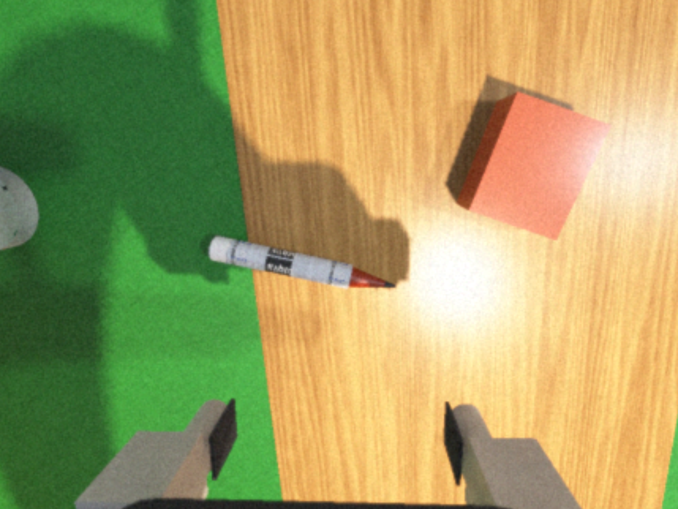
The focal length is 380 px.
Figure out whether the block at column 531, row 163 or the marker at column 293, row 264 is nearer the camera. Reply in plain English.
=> It looks like the block is nearer.
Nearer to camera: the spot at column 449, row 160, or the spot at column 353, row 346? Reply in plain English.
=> the spot at column 449, row 160
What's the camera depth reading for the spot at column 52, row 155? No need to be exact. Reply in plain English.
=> Its depth is about 26 cm.
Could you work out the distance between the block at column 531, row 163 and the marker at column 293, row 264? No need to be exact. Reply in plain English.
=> Around 15 cm.
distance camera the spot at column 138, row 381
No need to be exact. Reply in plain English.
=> Depth: 30 cm.
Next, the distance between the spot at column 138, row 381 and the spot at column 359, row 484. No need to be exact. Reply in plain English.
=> Close to 19 cm.
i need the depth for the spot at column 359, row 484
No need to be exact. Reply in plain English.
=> That's 30 cm.
